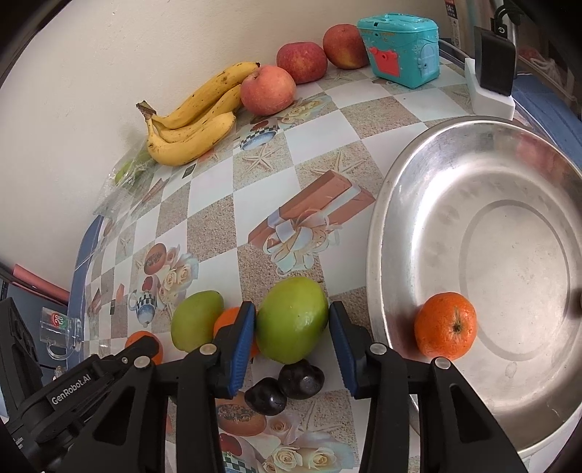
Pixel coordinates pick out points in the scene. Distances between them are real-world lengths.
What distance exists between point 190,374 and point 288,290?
0.068 metres

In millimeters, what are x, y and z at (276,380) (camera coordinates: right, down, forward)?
(-9, 83, 126)

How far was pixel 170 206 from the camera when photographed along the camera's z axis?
0.263 meters

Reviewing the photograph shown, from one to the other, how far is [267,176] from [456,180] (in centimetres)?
16.6

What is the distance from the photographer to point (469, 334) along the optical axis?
7.7cm

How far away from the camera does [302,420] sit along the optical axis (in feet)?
0.378

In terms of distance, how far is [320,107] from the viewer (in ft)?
0.716

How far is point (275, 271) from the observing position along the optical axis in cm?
16.5

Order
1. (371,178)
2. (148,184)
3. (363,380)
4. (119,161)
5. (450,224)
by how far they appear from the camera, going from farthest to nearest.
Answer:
(119,161), (148,184), (371,178), (450,224), (363,380)

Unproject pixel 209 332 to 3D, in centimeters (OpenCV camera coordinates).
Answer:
(-5.7, 5.8, 14.3)

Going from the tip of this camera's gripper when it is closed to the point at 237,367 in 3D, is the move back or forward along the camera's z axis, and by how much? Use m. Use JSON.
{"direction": "back", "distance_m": 0.055}

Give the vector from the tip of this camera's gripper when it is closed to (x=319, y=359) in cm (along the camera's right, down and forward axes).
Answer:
(1.8, 3.3, 0.0)

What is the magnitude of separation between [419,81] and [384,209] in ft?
0.664

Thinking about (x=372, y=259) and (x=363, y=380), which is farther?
(x=372, y=259)

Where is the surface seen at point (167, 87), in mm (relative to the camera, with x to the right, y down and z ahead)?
(-227, -301, 284)

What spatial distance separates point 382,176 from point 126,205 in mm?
475

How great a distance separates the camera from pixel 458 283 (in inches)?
4.27

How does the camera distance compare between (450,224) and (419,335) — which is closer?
(419,335)

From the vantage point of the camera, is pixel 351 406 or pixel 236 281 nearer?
pixel 351 406

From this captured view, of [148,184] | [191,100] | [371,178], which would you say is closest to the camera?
[371,178]

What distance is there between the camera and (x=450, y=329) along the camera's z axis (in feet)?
0.265

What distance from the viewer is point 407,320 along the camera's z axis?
105mm

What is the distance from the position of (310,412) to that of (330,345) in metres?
0.048

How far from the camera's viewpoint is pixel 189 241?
0.723 ft

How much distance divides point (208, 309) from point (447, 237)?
0.171 meters

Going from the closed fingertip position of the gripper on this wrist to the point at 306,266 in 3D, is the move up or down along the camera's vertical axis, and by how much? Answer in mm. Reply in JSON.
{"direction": "up", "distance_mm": 25}

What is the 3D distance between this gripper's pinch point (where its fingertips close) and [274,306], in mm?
19
